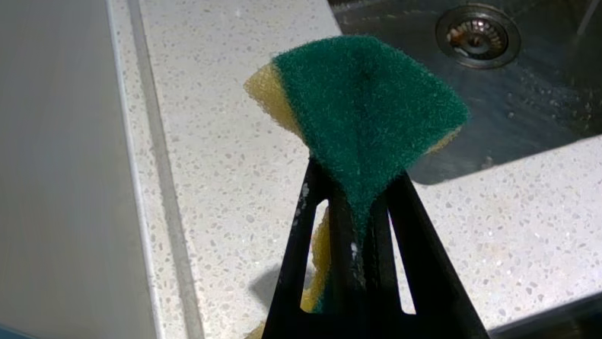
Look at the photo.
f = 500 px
- depth at the spot at (150, 307): 0.262 meters.
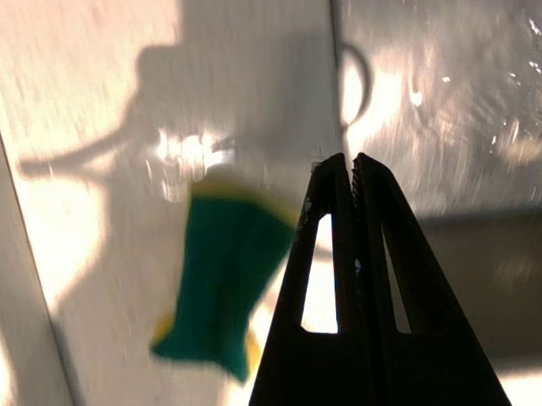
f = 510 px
- depth at the spot at (429, 93): 0.434 meters.
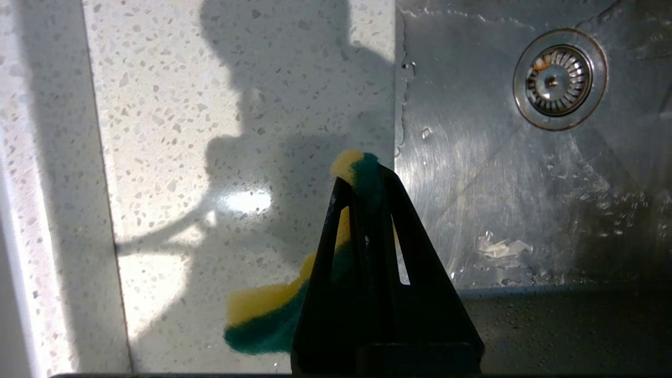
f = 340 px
- depth at the spot at (48, 257): 0.148 meters.
